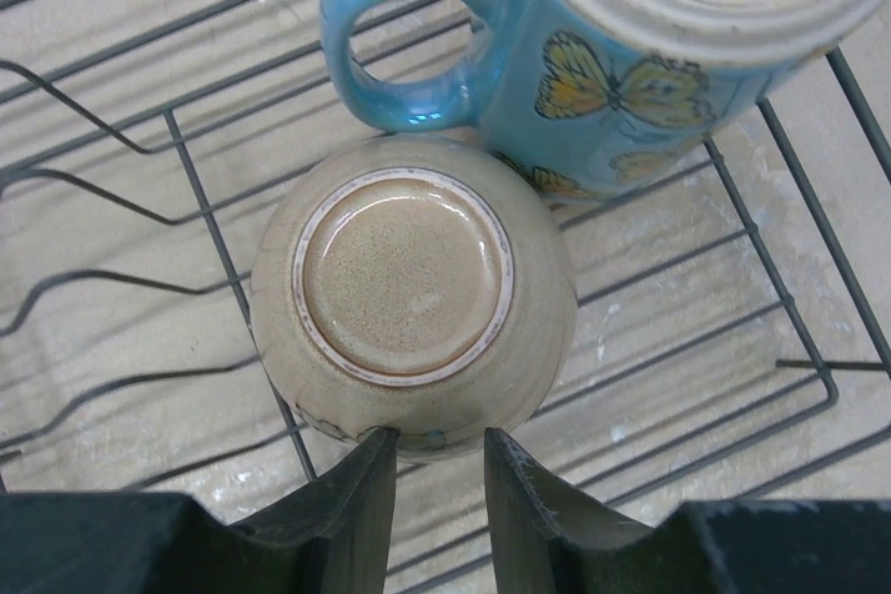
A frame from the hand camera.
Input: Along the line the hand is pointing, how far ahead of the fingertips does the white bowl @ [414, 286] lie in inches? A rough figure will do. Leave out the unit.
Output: 1
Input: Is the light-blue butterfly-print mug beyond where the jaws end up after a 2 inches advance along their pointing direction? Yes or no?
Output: no
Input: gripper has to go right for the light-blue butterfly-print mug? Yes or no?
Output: yes
